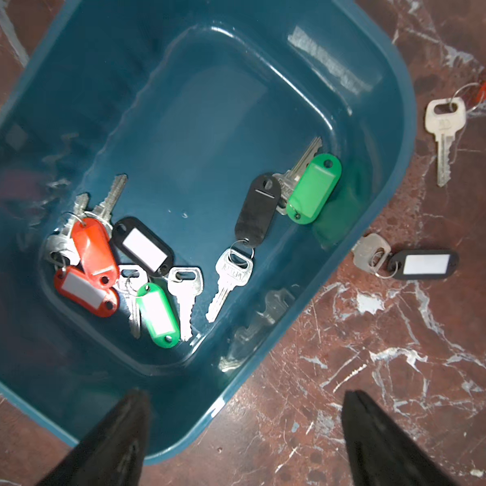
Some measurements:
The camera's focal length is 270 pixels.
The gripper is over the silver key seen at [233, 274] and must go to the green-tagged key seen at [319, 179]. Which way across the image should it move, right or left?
Right.
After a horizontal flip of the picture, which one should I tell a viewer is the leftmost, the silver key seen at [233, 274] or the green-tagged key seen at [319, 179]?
The green-tagged key.
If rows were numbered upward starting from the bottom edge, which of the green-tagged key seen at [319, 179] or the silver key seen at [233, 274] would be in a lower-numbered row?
The silver key.
